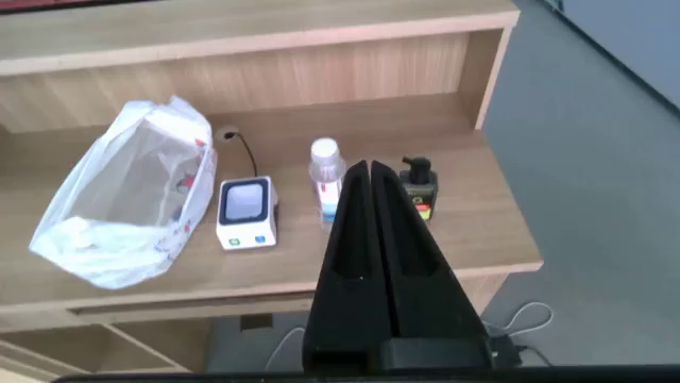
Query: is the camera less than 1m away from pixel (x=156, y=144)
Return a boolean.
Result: true
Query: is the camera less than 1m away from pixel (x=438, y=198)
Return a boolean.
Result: true
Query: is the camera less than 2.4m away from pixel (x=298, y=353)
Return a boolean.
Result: true
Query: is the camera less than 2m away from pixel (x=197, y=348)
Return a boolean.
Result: true
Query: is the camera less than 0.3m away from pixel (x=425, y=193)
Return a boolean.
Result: false
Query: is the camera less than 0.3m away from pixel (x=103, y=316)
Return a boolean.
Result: false
